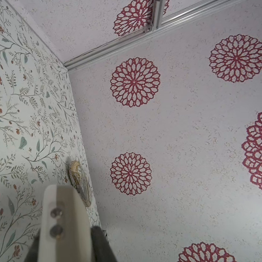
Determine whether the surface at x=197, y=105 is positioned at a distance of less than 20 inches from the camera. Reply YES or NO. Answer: NO.
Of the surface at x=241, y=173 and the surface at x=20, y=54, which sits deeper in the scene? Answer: The surface at x=241, y=173.
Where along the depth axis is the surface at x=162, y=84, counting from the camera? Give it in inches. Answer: Around 33.1 inches.
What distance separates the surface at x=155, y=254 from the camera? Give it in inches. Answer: Around 31.0 inches.
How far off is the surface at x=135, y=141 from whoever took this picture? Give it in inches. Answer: Around 32.5 inches.
